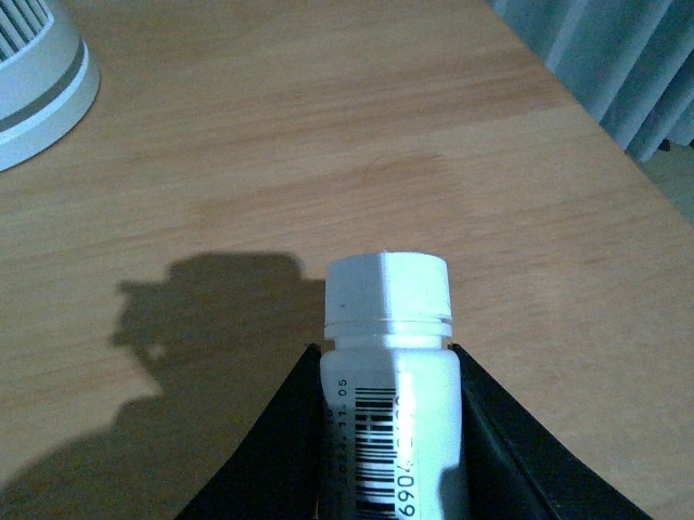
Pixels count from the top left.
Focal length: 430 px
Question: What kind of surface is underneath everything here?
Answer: It is a light brown surface with a wood grain, like a tabletop.

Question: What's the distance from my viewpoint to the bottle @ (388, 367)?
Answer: The bottle @ (388, 367) sits about 7.7 centimeters away.

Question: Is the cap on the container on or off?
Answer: The cap is on.

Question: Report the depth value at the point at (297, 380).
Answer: It's about 8.3 centimeters away.

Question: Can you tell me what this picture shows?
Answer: Black gripper fingers hold a white capped bottle with a barcode over a wood-grain table, with part of a round white ridged object at the upper left and pleated blue-grey material at the upper right.

